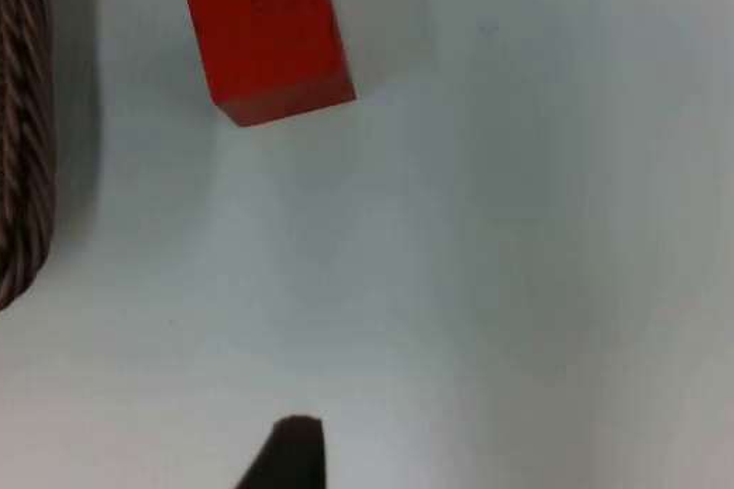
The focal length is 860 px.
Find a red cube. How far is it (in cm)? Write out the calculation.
Pixel: (266, 28)
Opposite edges: (200, 53), (335, 18)
Apparent size = √((335 − 200)² + (53 − 18)²) = 139 px
Physical size ≈ 4.9 cm
Distance = focal length × physical size ÷ apparent size = 860 × 4.9 ÷ 139 = 30.3 cm
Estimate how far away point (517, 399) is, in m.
0.332
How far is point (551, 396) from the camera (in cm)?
33.1
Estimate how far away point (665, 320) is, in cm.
33.1
